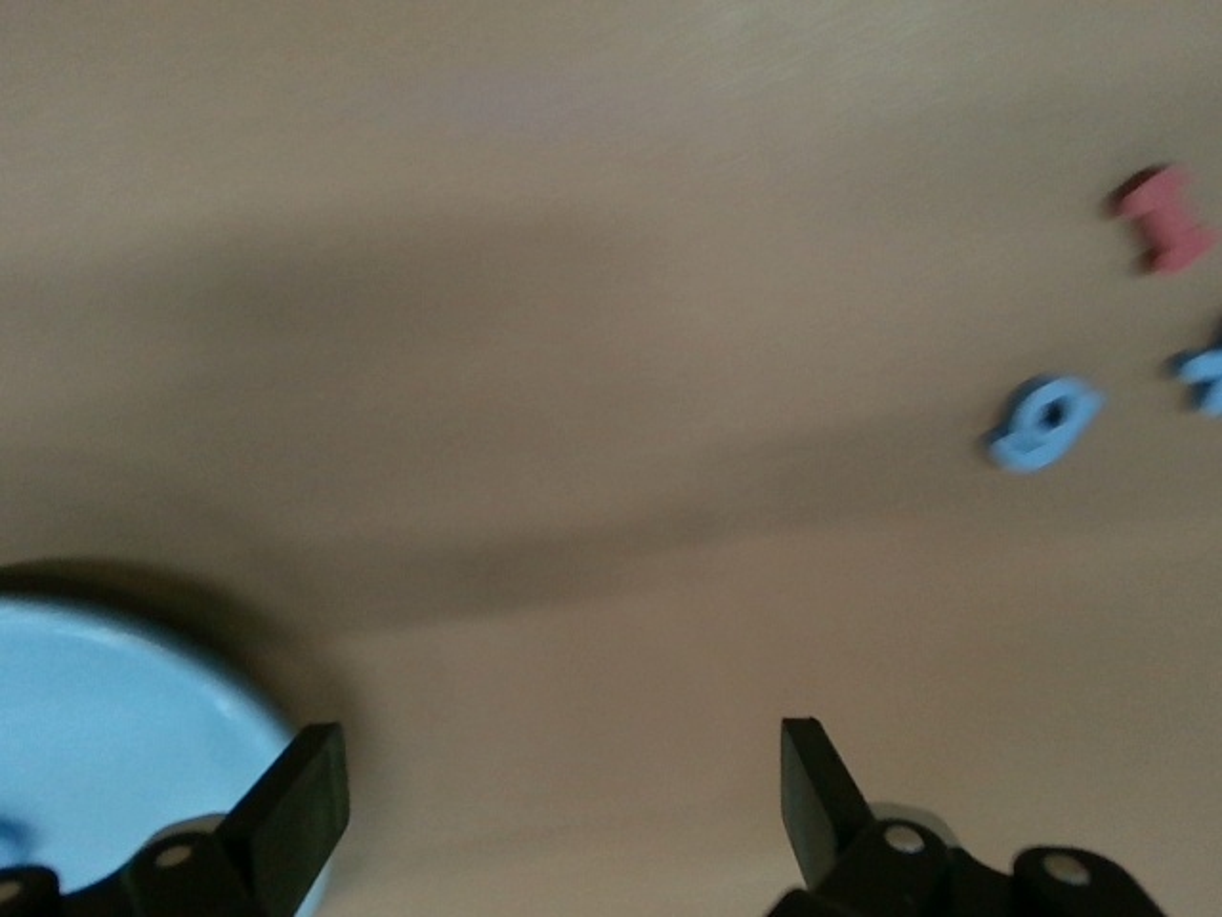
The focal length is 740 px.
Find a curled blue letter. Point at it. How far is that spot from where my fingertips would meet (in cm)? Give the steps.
Where the fingertips would meet: pixel (566, 730), depth ~ 16.4 cm
Curled blue letter: pixel (1054, 409), depth ~ 25.2 cm
Ahead = object depth - fingertip depth = 25.2 - 16.4 = 8.8 cm
Right of the fingertips ~ 16.2 cm
Down from the fingertips ~ -7.8 cm
Straight-line distance = sqrt(ahead**2 + right**2 + down**2) = sqrt(8.8**2 + 16.2**2 + (-7.8)**2) = 20.0 cm
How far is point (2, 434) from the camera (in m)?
0.234
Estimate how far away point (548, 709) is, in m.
0.289
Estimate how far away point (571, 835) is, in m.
0.315
